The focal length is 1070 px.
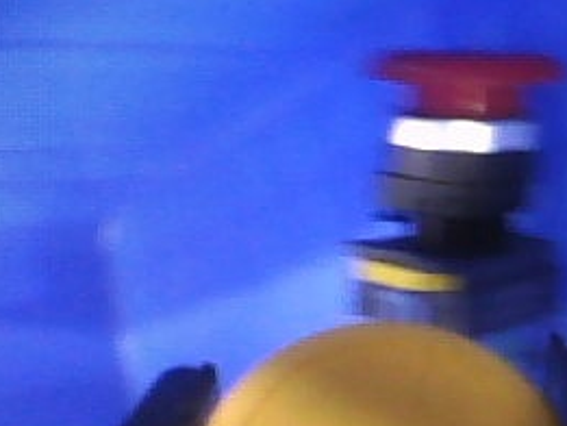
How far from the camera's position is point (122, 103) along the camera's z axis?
25.0 centimetres

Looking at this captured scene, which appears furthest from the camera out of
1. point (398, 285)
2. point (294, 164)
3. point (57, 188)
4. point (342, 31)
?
point (57, 188)

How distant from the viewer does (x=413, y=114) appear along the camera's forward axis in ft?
0.669

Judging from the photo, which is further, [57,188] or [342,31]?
[57,188]

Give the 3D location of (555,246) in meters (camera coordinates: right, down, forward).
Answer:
(0.056, 0.007, 0.220)

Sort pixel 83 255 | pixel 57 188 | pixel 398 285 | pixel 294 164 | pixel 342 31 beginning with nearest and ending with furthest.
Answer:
pixel 398 285 < pixel 342 31 < pixel 294 164 < pixel 57 188 < pixel 83 255

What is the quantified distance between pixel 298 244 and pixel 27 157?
0.073 metres

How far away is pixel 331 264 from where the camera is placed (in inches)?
10.90

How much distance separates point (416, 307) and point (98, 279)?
165mm

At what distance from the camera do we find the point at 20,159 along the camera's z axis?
27.5 centimetres

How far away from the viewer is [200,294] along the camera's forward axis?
320mm

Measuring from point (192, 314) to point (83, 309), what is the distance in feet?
0.126

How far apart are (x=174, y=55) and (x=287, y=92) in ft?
0.163

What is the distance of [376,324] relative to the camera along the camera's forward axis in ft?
0.366

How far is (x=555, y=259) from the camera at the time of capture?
0.214m

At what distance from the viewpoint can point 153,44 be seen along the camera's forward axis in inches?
8.63

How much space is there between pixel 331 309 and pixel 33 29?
0.372 ft

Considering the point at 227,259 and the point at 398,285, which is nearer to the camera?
the point at 398,285

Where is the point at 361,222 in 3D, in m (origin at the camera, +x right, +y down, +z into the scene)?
(0.020, 0.002, 0.268)

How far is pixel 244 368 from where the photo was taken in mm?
306

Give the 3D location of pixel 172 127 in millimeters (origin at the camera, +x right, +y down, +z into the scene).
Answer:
(-29, -22, 278)

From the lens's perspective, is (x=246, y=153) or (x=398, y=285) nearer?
(x=398, y=285)
